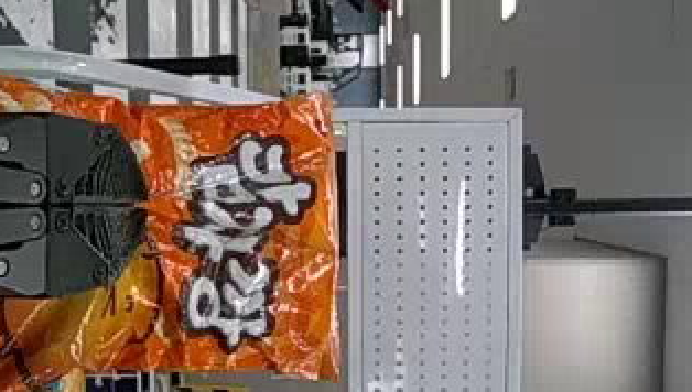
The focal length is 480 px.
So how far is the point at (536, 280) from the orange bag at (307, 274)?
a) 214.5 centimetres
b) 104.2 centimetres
a
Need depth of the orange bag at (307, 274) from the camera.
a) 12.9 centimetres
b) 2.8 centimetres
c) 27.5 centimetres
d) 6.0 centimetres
c
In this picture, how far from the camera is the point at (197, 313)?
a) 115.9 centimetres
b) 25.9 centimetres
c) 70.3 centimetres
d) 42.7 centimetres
b
